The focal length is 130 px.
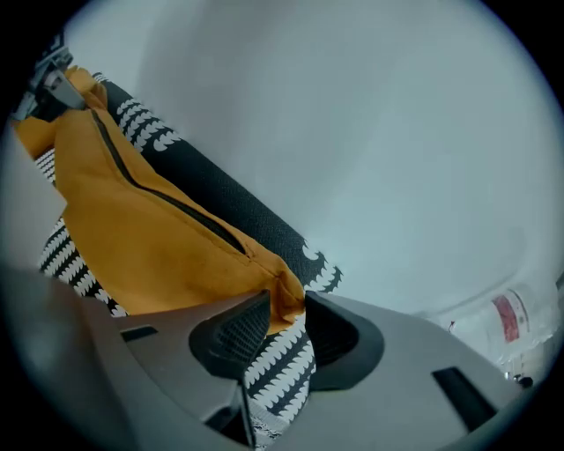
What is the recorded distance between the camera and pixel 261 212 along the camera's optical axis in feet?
0.86

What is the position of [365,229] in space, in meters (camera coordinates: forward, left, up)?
(0.224, -0.152, -0.006)

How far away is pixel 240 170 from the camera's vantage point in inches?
9.27

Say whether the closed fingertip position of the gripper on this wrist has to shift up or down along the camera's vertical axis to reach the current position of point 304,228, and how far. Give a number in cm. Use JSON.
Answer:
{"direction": "up", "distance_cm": 4.8}

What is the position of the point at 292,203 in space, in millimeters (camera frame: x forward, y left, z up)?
(245, -16, 41)

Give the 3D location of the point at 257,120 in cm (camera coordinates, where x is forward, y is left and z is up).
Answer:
(17.2, 4.0, 16.4)

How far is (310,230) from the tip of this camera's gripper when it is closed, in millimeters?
179

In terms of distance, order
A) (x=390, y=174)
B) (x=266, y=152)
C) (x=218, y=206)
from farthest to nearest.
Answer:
(x=218, y=206)
(x=266, y=152)
(x=390, y=174)

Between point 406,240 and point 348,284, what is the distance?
195 mm

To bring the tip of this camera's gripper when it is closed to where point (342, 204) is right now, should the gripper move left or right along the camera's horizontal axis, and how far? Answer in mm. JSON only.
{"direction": "right", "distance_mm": 107}

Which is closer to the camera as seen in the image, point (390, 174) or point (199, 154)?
point (390, 174)

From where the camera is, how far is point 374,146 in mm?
146

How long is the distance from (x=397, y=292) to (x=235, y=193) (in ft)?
1.64

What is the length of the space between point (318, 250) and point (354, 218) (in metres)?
0.11

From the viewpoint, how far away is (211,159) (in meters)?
0.24

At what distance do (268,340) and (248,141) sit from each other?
426mm

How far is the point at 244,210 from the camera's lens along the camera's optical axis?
0.25m

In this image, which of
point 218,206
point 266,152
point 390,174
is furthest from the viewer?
point 218,206

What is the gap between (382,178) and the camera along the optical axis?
16.5 centimetres

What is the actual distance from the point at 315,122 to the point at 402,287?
0.44 meters

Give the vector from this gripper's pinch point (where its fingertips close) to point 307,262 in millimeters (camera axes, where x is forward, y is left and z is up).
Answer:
(175, -59, -27)

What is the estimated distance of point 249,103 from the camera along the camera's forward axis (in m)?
0.16

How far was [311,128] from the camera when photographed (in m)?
0.16

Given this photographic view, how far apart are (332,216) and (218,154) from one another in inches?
9.72

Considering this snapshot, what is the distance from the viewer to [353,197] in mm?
199

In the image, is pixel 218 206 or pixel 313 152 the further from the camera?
pixel 218 206

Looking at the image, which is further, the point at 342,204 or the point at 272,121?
the point at 342,204
